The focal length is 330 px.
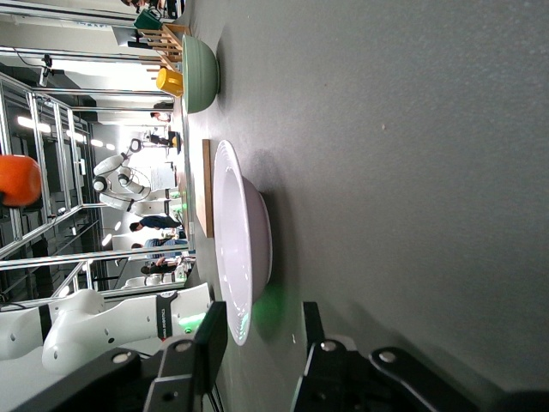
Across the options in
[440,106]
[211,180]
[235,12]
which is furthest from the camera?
[211,180]

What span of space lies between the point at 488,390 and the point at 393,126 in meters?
0.099

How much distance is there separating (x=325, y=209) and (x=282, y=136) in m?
0.094

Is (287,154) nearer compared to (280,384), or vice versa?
(287,154)

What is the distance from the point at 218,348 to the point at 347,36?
16.4cm

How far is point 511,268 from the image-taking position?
0.306 ft

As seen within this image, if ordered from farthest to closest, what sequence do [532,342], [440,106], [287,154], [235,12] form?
[235,12]
[287,154]
[440,106]
[532,342]

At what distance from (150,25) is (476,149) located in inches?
48.89

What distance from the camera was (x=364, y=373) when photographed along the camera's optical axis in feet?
0.356

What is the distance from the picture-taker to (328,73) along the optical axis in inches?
7.52

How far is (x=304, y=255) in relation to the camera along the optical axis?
0.243 meters

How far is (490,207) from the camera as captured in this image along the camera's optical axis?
0.323 feet

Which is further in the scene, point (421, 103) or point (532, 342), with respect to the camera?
point (421, 103)

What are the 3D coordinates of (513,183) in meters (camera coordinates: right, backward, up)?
(0.066, -0.091, 0.007)

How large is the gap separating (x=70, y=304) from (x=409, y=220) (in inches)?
37.08

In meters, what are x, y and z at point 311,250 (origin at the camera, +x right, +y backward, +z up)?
(0.024, -0.230, -0.030)

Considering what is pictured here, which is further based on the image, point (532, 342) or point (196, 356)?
point (196, 356)

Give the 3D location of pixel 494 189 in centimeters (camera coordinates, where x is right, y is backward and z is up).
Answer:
(6.4, -9.7, 0.5)

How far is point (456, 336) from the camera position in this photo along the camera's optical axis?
0.113 m

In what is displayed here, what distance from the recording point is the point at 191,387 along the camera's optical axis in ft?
0.298

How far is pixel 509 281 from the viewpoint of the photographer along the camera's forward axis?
94 mm

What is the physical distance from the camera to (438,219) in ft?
0.387

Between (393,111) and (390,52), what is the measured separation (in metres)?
0.024
